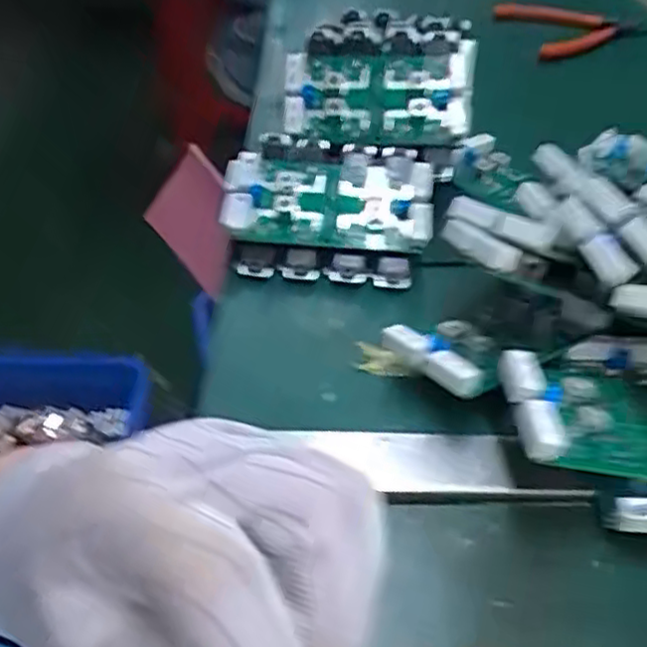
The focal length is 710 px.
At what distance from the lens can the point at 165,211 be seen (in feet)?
1.672

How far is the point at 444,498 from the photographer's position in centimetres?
29.3

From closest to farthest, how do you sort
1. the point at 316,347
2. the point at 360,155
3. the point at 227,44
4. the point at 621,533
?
the point at 621,533
the point at 316,347
the point at 360,155
the point at 227,44

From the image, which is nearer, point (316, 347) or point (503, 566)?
point (503, 566)

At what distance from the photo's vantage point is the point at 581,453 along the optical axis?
10.68 inches

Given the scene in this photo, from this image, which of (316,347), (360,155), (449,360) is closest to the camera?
(449,360)

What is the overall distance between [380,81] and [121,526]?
362 millimetres

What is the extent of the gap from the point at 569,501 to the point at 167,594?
0.204 meters

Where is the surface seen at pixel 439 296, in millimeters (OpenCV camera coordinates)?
(64, -15, 387)

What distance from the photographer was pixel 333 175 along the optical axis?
1.324 ft

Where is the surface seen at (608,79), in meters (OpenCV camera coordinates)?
(0.244, -0.209, 0.605)

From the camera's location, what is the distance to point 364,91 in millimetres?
424

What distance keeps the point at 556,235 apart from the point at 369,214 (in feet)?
0.356

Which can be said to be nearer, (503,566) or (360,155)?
(503,566)

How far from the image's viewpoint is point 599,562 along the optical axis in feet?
0.908

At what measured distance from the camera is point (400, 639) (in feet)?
0.863

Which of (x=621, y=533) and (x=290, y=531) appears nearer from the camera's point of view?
(x=290, y=531)

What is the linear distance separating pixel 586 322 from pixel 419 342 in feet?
0.305

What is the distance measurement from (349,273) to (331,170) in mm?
64

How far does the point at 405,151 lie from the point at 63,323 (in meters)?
2.113

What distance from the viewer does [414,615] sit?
0.267 metres

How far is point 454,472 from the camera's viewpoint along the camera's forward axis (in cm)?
30.1

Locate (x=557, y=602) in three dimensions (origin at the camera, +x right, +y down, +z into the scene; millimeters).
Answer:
(88, 105, 269)
